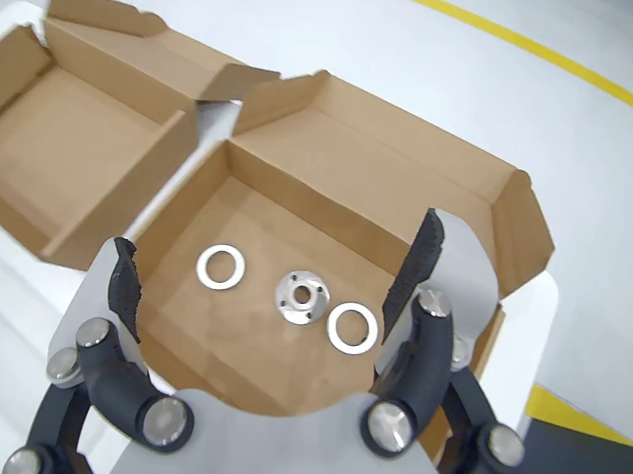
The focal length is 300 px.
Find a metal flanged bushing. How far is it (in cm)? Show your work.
Pixel: (300, 283)
Opposite edges: (289, 272), (313, 320)
Size in pixels = sqrt((313 - 289)^2 + (320 - 272)^2) = 54 px
True size ≈ 5.7 cm
Distance from the camera = focal length * true size / size in pixels = 300 * 5.7 / 54 = 31.7 cm
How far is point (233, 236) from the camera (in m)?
0.35
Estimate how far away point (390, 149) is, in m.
0.43
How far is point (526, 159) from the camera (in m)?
1.19
